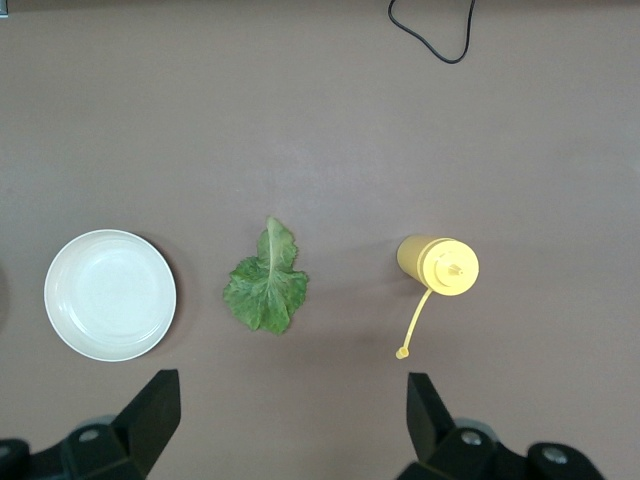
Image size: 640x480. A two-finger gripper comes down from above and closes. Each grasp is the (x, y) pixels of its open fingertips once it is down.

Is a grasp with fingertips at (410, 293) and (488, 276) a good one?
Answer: Yes

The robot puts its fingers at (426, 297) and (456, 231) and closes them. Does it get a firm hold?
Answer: Yes

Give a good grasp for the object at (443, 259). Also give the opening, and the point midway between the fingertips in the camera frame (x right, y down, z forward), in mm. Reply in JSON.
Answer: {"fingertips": [[433, 300], [459, 232]], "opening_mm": 82, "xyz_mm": [139, 28, 433]}

